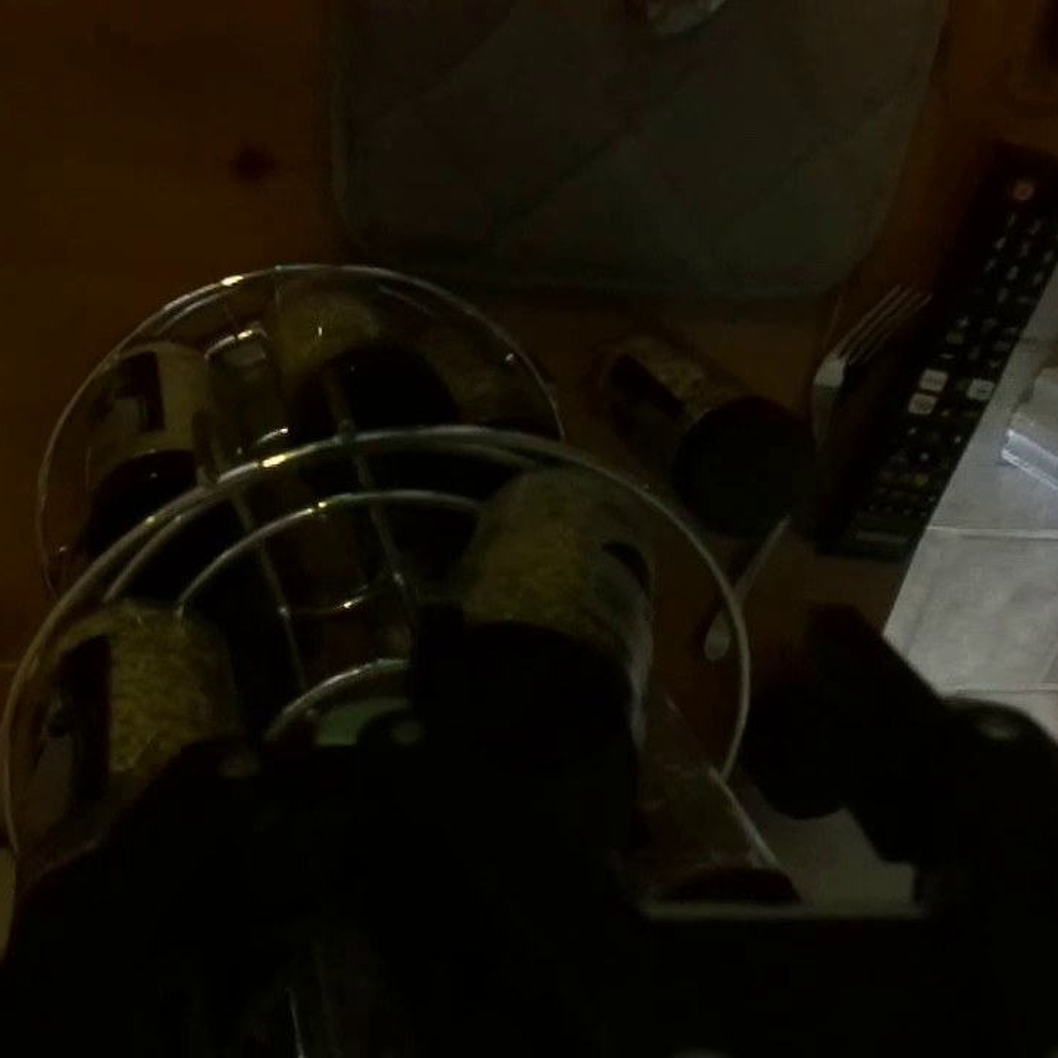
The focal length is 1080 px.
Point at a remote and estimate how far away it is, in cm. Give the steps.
Pixel: (1036, 188)
Edge pixels: (850, 555), (1053, 157)
Size in the image = √((1053 − 850)² + (555 − 157)²) = 447 px
Actual size ≈ 16.6 cm
Distance = focal length × actual size ÷ size in the image = 1080 × 16.6 ÷ 447 = 40.1 cm
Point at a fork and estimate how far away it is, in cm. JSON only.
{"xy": [892, 313], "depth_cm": 41.1}
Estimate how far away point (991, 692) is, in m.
1.78
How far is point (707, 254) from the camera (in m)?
0.38
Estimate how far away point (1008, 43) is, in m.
0.38
